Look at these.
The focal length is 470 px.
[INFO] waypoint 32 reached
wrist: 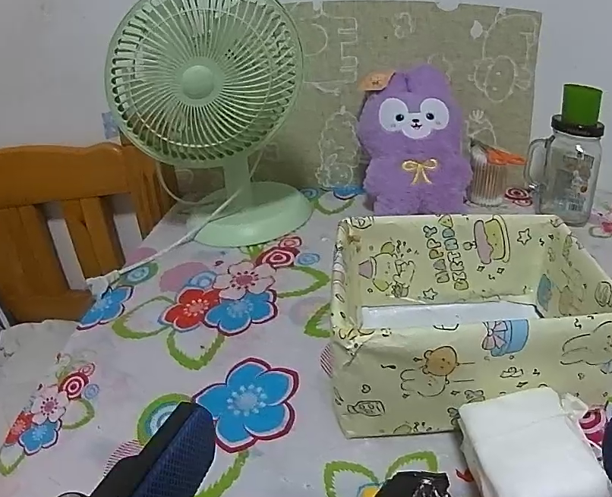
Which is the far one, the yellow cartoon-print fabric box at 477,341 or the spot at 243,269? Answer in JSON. {"estimate": "spot at 243,269"}
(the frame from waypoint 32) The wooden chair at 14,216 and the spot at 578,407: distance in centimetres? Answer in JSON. {"estimate_cm": 93.7}
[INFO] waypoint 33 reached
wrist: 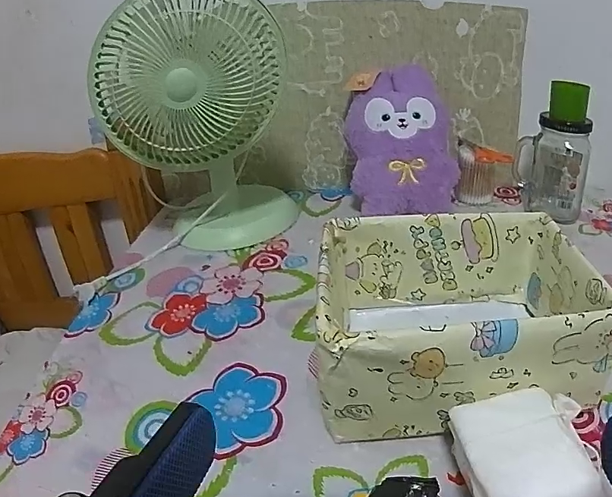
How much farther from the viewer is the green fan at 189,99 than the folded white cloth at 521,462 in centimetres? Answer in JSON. {"estimate_cm": 23.5}
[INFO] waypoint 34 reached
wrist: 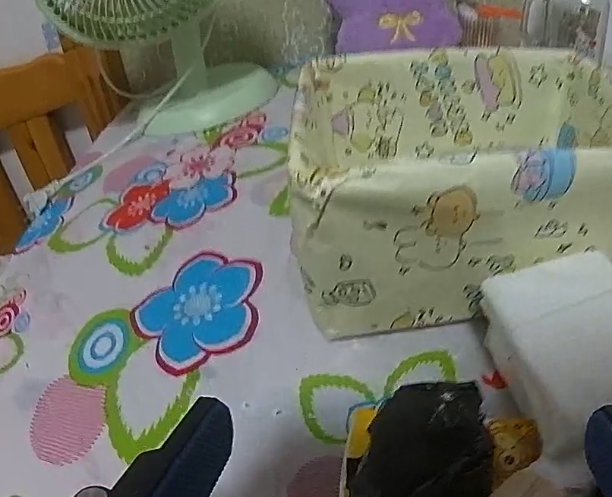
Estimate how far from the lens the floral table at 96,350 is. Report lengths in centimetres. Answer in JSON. {"estimate_cm": 26.3}
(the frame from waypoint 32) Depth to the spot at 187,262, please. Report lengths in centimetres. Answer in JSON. {"estimate_cm": 55.1}
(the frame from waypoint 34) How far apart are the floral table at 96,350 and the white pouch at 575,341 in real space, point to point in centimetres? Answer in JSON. {"estimate_cm": 25.8}
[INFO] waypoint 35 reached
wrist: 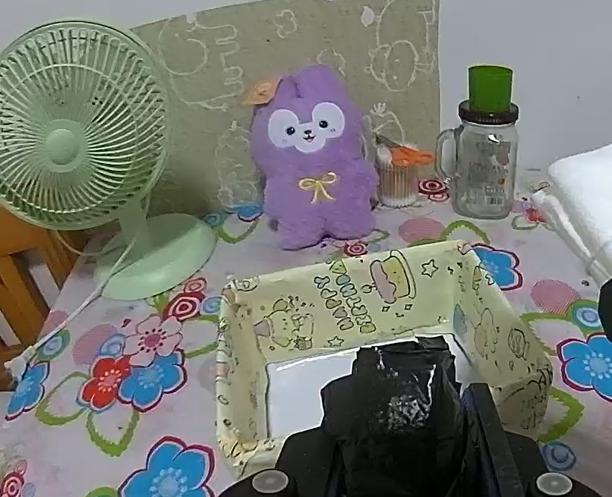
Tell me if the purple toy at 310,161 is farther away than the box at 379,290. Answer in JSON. {"estimate": true}
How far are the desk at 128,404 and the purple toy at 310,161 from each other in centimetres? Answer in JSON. {"estimate_cm": 32.5}
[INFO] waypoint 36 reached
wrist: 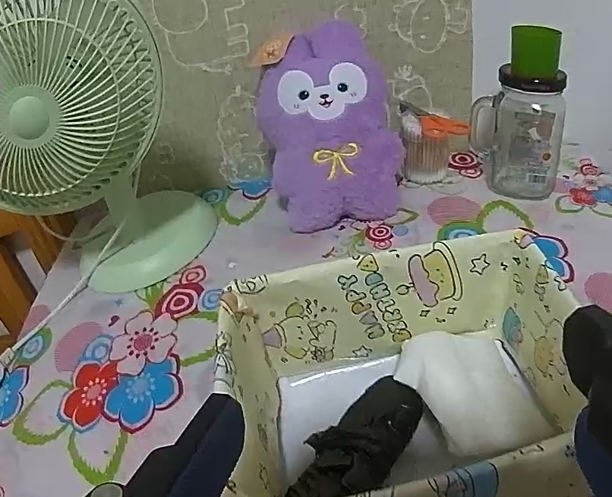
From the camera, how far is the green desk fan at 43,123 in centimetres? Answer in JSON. {"estimate_cm": 31.0}
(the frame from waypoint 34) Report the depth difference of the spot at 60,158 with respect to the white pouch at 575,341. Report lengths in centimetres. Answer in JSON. {"estimate_cm": 52.1}
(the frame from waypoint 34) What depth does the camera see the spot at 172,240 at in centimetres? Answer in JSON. {"estimate_cm": 33.4}
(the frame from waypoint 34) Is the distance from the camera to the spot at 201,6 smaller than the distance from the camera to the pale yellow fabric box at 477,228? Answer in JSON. {"estimate": false}
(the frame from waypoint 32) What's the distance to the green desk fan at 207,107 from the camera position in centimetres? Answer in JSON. {"estimate_cm": 45.9}
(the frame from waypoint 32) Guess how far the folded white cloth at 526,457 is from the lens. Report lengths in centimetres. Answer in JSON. {"estimate_cm": 21.6}
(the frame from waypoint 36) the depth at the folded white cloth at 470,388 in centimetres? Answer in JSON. {"estimate_cm": 24.9}
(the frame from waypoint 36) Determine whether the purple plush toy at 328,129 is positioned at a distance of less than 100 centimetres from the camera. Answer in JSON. {"estimate": true}
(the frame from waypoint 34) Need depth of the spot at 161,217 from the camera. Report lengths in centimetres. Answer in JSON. {"estimate_cm": 36.1}
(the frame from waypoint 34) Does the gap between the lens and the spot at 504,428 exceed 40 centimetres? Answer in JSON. {"estimate": false}
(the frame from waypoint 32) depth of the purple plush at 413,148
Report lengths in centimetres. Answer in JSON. {"estimate_cm": 56.1}
